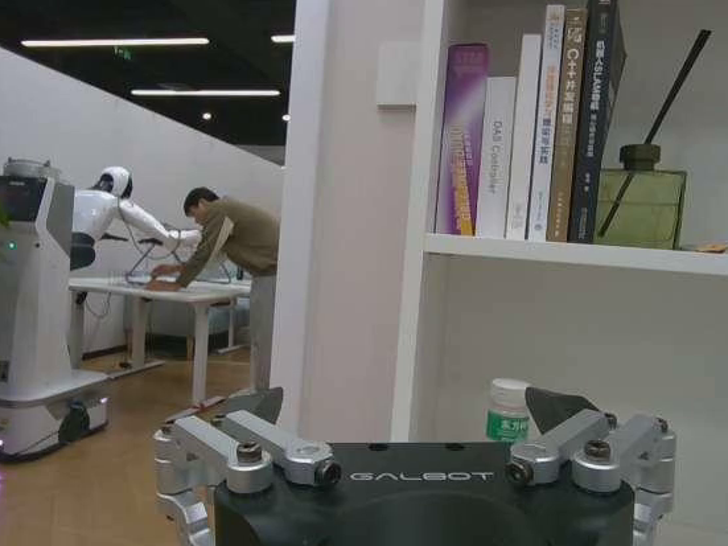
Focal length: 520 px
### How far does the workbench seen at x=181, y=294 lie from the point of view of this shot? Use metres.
3.009 m

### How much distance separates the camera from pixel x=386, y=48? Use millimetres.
756 mm

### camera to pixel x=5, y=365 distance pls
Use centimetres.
230.6 cm

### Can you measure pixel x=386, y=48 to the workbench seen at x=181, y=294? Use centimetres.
253.9 cm

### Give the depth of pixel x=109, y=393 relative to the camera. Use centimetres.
331.7 cm

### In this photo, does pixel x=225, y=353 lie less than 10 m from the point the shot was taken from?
yes

